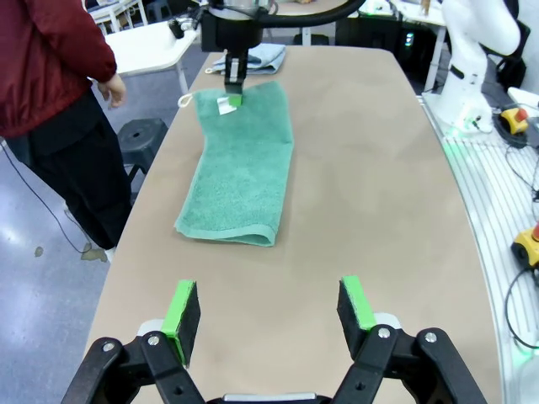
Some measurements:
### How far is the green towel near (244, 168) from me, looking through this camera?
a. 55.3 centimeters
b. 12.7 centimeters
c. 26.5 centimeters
a

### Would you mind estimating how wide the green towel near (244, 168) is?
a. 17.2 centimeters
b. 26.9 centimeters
a

